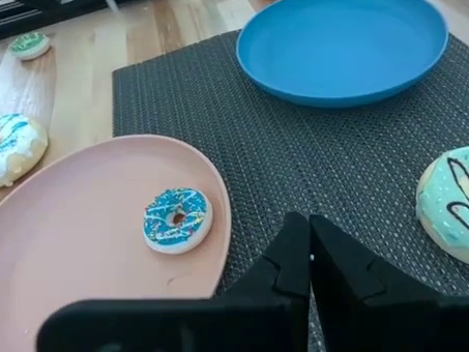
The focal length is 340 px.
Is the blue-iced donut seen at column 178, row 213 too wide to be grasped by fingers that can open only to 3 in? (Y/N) N
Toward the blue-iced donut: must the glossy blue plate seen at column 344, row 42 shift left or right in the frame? left
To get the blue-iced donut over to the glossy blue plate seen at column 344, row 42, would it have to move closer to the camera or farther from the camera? farther
